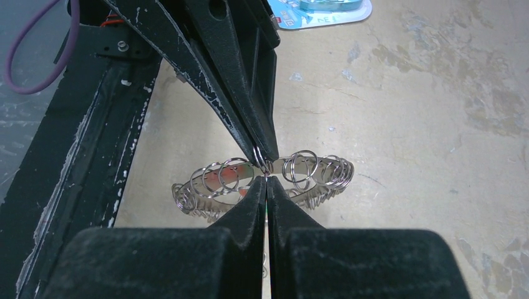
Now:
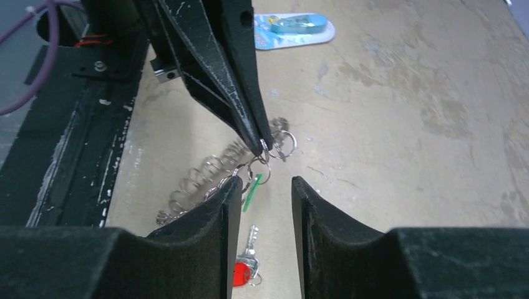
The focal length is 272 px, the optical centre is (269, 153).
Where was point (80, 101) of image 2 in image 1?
[103, 81]
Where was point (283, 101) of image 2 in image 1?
[307, 86]
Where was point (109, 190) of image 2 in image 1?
[125, 171]
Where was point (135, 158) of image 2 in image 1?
[152, 140]
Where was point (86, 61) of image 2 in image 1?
[110, 41]
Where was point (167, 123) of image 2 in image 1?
[185, 106]
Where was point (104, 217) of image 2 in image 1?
[119, 197]
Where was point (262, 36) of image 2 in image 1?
[290, 14]
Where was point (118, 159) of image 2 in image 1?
[136, 141]
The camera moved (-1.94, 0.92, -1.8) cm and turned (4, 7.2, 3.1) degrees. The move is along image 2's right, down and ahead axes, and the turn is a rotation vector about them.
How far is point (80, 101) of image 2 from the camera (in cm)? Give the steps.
Same point in image 1: (103, 81)
Lens distortion: small
With the camera's turn undone = (103, 81) rotated by (-4, -7.2, -3.1) degrees = (52, 106)
Parallax in x = 52 - 80 = -28 px
Pixels from centre = 52 - 269 = -217 px
Depth = (focal length * move right - pixels from centre * move ahead) / parallax = (272 * (-1.94) - (-217) * (-1.8)) / (-28) = (-527.68 - 390.6) / (-28) = -918.28 / (-28) = 32.8 cm
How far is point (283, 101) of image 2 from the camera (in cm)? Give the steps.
Same point in image 1: (307, 86)
Lens distortion: small
With the camera's turn undone = (307, 86) rotated by (-4, -7.2, -3.1) degrees = (269, 105)
Parallax in x = 269 - 283 = -14 px
Pixels from centre = 269 - 269 = 0 px
Depth = (focal length * move right - pixels from centre * move ahead) / parallax = (272 * (-1.94) - 0 * (-1.8)) / (-14) = (-527.68 - 0) / (-14) = -527.68 / (-14) = 37.7 cm
